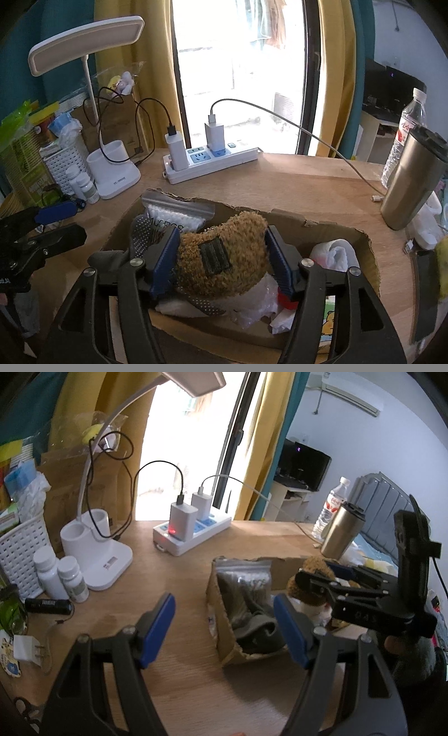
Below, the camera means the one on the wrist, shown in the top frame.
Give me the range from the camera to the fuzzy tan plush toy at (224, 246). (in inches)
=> 4.2
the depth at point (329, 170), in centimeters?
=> 31.0
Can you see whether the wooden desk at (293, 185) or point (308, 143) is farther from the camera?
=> point (308, 143)
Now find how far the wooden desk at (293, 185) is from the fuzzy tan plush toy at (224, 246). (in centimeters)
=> 22.6
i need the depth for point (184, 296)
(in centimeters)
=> 13.2
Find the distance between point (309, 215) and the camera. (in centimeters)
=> 23.5
